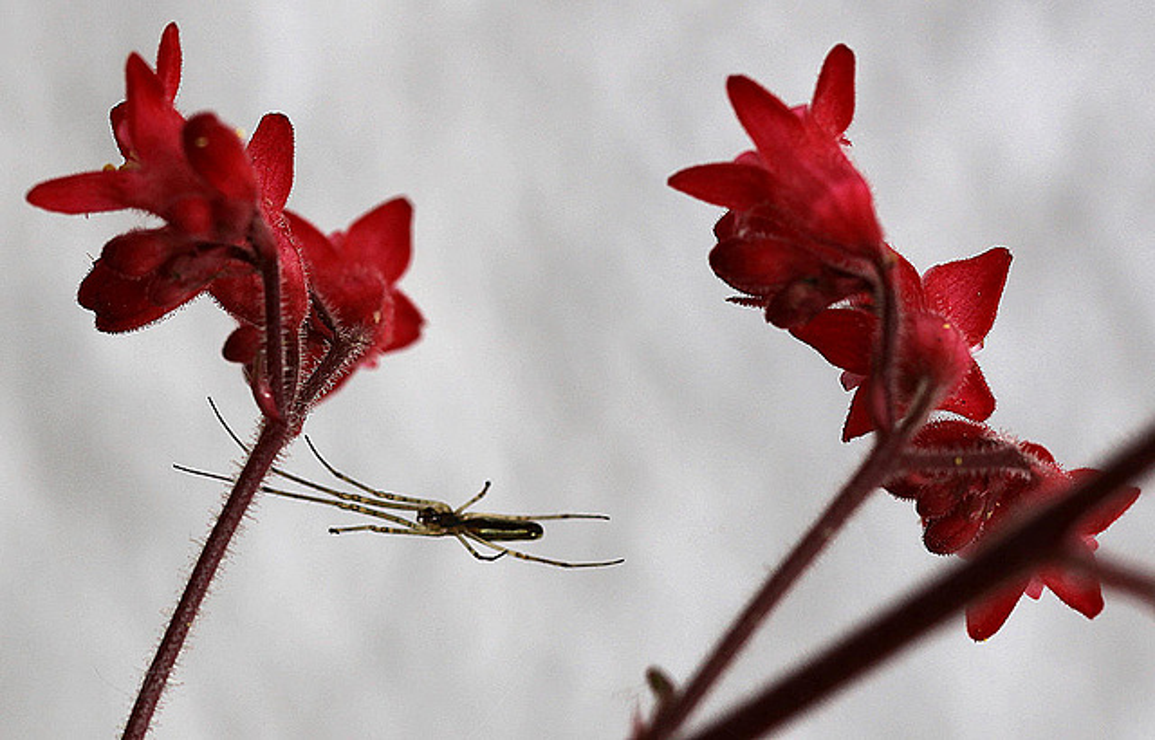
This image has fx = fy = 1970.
Figure out the length of the long-legged spider at <426, 511>. Report lengths in centimeters. about 3.0 cm
Which is the more faraway one, the long-legged spider at <426, 511> or the thin stem at <273, 322>? the long-legged spider
Report the longest visible dimension of the thin stem at <273, 322>. Report lengths in centimeters. about 1.1 cm
From where this photo was taken, how far away is the red petal at <121, 300> (centimeters)? about 11.8 cm
